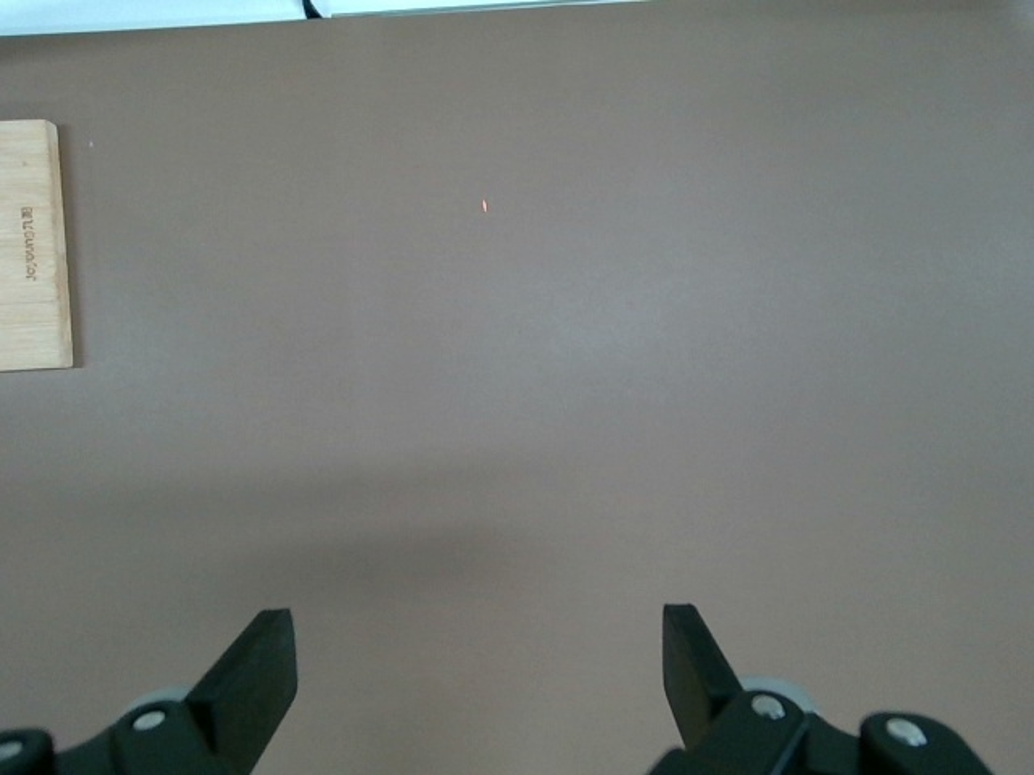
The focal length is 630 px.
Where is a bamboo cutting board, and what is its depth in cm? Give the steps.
Pixel: (34, 273)
Endpoints: (36, 120), (36, 368)
Size in the image = 368 - 120 = 248 px
Physical size ~ 24.2 cm
Distance = focal length * physical size / size in the image = 630 * 24.2 / 248 = 61.5 cm
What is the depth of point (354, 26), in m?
0.613
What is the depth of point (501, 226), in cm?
61.8
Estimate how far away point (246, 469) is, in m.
0.624
